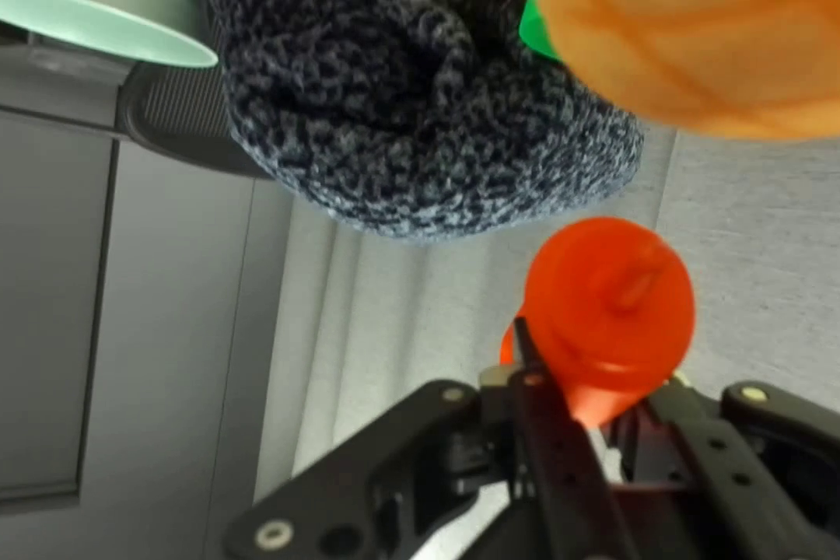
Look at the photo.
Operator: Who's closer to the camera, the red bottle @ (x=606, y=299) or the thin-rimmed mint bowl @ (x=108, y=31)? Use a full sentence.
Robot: Looking at the red bottle @ (x=606, y=299) and the thin-rimmed mint bowl @ (x=108, y=31), what sits nearer the lens is the red bottle.
